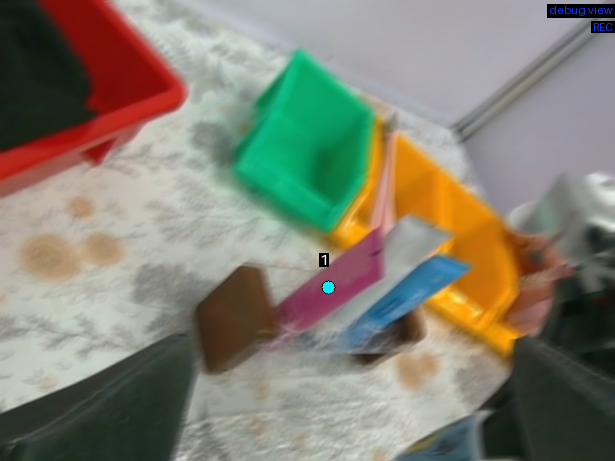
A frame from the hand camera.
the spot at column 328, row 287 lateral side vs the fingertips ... Left.
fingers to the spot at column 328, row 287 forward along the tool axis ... 16.8 cm.
